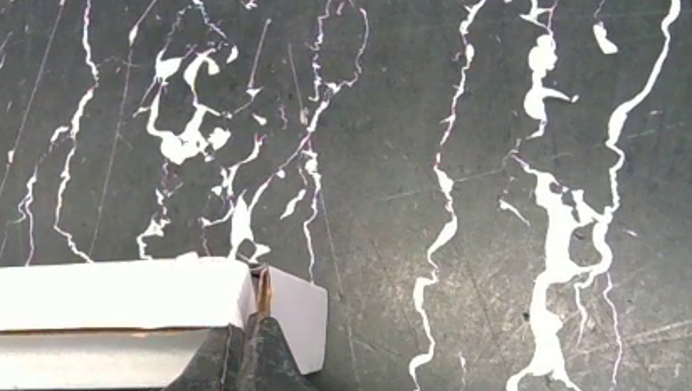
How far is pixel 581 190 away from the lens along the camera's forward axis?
23.2 centimetres

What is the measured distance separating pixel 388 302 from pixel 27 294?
0.114 metres

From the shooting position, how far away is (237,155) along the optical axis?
0.247m

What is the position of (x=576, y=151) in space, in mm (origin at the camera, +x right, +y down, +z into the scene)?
(71, -13, 235)

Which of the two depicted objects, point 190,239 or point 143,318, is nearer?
point 143,318

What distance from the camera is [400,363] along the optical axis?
8.84 inches

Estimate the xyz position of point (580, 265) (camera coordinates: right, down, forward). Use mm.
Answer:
(70, 22, 226)

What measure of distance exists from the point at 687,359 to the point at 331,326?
104 mm

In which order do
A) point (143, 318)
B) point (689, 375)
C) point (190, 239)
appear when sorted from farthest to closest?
point (190, 239) → point (689, 375) → point (143, 318)

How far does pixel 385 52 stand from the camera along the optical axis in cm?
25.0

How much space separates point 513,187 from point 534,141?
0.016m

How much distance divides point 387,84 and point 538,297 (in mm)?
84

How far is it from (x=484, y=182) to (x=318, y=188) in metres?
0.053

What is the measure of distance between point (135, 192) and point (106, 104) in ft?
0.115

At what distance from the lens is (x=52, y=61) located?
265 mm

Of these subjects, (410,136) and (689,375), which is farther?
(410,136)

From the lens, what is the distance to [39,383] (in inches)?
6.05

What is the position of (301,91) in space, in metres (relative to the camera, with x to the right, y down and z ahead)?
(-0.016, -0.035, 0.250)

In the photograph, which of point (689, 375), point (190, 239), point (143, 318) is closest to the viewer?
point (143, 318)

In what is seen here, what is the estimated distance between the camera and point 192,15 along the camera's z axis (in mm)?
262

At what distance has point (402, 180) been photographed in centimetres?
23.9

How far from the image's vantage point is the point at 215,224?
9.54 inches

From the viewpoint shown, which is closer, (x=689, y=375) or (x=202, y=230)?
(x=689, y=375)
